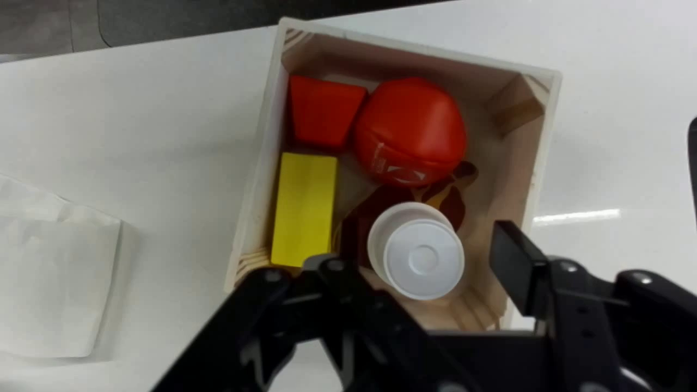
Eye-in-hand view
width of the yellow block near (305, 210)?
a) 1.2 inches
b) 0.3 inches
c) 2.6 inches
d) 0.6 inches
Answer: a)
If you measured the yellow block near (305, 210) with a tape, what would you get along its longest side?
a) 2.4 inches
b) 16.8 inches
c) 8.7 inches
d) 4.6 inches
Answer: a)
